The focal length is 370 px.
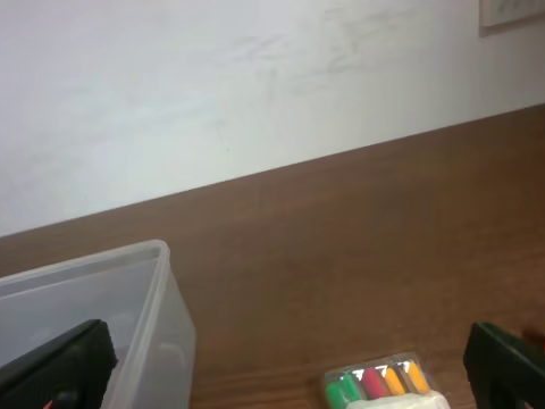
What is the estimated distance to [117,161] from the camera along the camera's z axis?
62.2 cm

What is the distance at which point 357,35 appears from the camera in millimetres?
539

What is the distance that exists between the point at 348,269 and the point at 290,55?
34.5 centimetres

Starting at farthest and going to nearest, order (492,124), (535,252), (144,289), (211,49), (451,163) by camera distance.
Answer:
(492,124)
(211,49)
(451,163)
(535,252)
(144,289)

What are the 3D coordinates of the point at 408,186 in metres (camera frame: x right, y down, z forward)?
(0.179, -0.023, 0.480)

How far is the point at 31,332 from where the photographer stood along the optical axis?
12.39 inches

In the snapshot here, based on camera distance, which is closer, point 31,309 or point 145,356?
point 145,356

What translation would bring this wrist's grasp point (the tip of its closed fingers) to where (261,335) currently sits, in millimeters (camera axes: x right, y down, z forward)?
(-12, 81, 230)

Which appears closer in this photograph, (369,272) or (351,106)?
(369,272)

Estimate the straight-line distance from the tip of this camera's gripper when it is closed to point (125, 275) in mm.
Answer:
226

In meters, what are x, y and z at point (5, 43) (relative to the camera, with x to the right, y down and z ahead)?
(-0.378, -0.228, 0.529)

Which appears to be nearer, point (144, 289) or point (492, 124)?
point (144, 289)

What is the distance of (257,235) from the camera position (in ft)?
1.540

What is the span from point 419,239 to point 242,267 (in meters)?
0.195

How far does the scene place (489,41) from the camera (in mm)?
550

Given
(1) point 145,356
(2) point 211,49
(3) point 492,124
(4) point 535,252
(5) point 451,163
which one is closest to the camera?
(1) point 145,356

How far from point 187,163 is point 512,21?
55.3 cm

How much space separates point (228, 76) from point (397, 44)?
0.261m

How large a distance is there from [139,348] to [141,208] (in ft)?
1.504

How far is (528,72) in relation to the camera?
575mm

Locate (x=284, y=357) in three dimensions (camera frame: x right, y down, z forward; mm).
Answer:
(10, 124, 298)

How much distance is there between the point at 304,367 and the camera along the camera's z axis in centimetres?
28.4

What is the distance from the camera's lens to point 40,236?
638 mm

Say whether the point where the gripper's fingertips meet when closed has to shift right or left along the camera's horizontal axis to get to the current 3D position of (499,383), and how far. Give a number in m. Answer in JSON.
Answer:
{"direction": "right", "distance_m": 0.047}

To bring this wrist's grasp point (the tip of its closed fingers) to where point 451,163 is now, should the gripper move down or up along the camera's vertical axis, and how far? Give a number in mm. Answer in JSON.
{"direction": "up", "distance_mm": 93}

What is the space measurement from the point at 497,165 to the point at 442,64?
0.196 metres

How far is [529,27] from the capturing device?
0.542 meters
